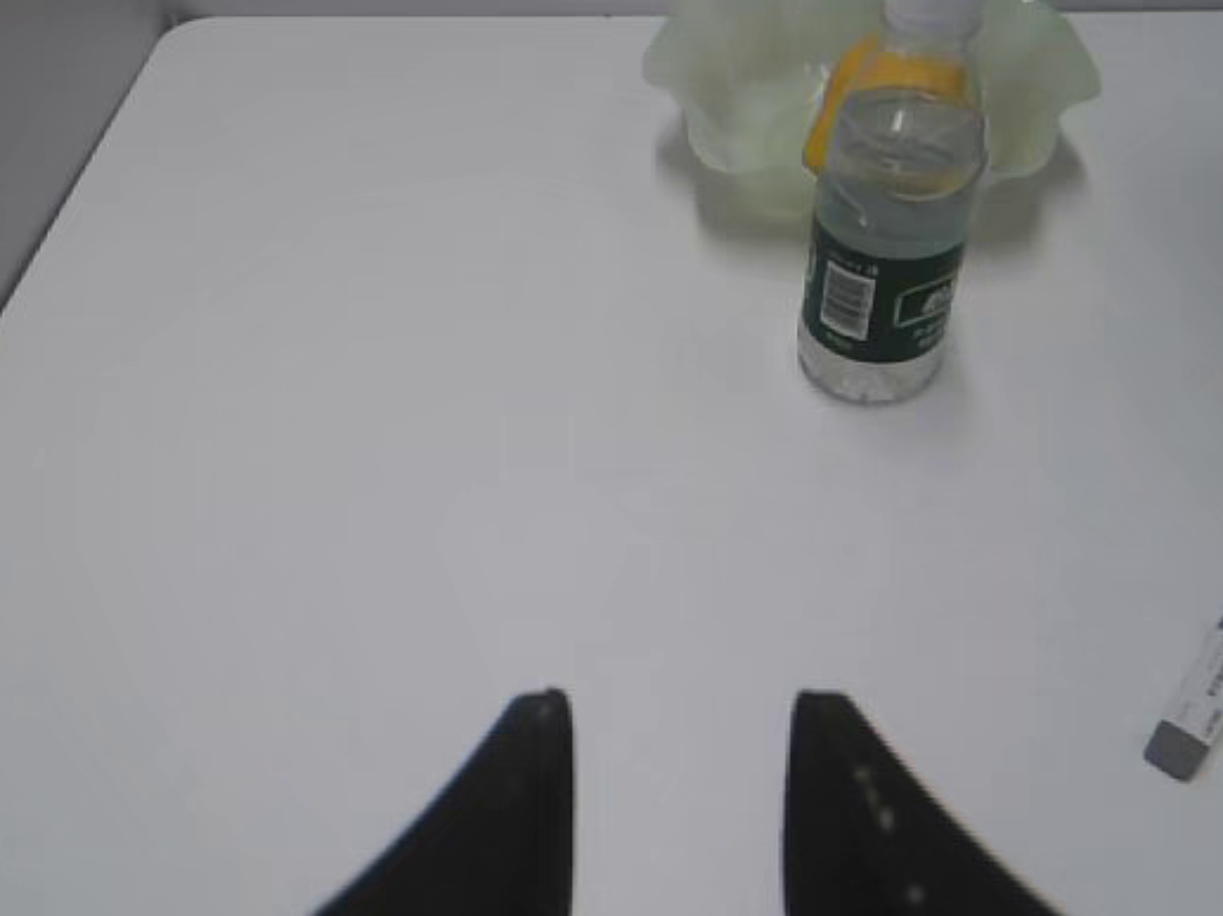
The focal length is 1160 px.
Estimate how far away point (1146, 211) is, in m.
0.552
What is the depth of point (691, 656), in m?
0.397
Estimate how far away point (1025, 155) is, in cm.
52.1
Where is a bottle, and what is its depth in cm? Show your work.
Pixel: (904, 152)
Edge pixels: (823, 165), (978, 179)
Span in pixels = sqrt((978 - 823)^2 + (179 - 165)^2) = 156 px
Actual span ≈ 5.4 cm
Distance = focal length * actual span / span in pixels = 1160 * 5.4 / 156 = 40.2 cm
